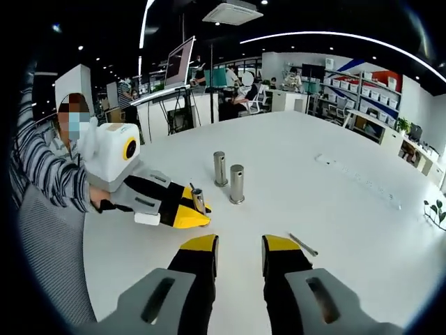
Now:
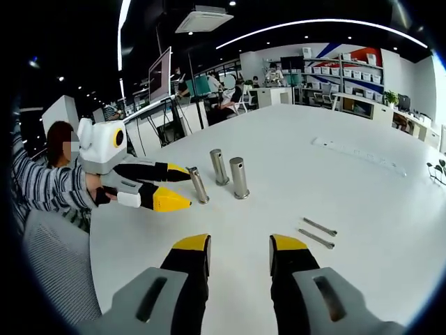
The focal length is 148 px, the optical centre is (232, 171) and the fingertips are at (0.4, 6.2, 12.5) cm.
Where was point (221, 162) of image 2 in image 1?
[223, 165]
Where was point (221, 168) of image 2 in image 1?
[221, 171]
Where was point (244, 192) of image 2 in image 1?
[240, 198]
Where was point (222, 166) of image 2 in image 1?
[223, 169]
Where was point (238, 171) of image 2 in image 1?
[237, 178]
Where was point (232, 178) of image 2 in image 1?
[230, 182]
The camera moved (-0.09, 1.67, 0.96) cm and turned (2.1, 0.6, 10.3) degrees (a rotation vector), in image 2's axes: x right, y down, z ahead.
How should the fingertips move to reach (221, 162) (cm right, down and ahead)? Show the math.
Same point in image 1: (223, 165)
Lens distortion: small
Corrected for the turn = (223, 165) rotated by (-2.1, -0.6, -10.3) degrees = (221, 172)
Parallax in y = 172 - 162 = 10 px
Pixels from centre = 172 - 171 = 1 px
Depth = (focal length × move down - pixels from centre × move ahead) / parallax = (148 × 1.67 - 1 × 0.96) / 10 = (247.16 - 0.96) / 10 = 246.2 / 10 = 24.6 cm
Right of the camera = (x - centre x) × depth / focal length = (221 - 232) × 24.6 / 148 = -1.8 cm
Down from the camera = (y - centre y) × depth / focal length = (162 - 171) × 24.6 / 148 = -1.5 cm
Offset = (right, down, depth) - fingertips = (-1.8, -1.5, 24.6) - (0.4, 6.2, 12.5) = (-2.2, -7.7, 12.1) cm
Between the fingers? no
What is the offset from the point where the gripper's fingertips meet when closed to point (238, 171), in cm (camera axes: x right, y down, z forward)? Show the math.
Same point in image 1: (237, 178)
Lens distortion: small
Corrected for the turn = (237, 178) rotated by (-2.1, -0.6, -10.3) degrees = (237, 183)
Parallax in y = 183 - 171 = 12 px
Pixels from centre = 183 - 171 = 12 px
Depth = (focal length × move down - pixels from centre × move ahead) / parallax = (148 × 1.67 - 12 × 0.96) / 12 = (247.16 - 11.52) / 12 = 235.64 / 12 = 19.6 cm
Right of the camera = (x - centre x) × depth / focal length = (238 - 232) × 19.6 / 148 = 0.8 cm
Down from the camera = (y - centre y) × depth / focal length = (171 - 171) × 19.6 / 148 = 0.0 cm
Offset = (right, down, depth) - fingertips = (0.8, 0.0, 19.6) - (0.4, 6.2, 12.5) = (0.4, -6.2, 7.1) cm
Between the fingers? no
